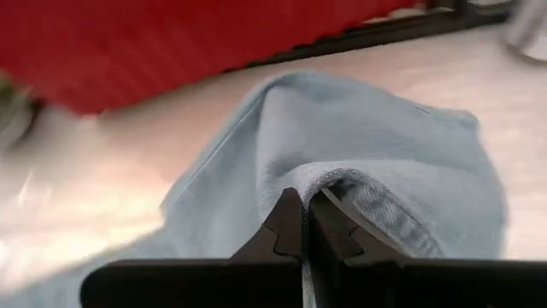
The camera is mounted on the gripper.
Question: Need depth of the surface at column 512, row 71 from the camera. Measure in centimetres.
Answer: Roughly 29.1 cm from the viewpoint.

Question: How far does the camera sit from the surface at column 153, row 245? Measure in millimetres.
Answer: It's about 312 mm away.

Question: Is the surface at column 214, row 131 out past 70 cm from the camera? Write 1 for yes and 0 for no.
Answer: 0

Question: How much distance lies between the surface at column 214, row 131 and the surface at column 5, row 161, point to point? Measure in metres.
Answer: 0.403 m

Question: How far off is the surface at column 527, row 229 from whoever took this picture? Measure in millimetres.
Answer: Somewhere near 227 mm.

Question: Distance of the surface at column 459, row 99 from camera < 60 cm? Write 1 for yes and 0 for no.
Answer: 1

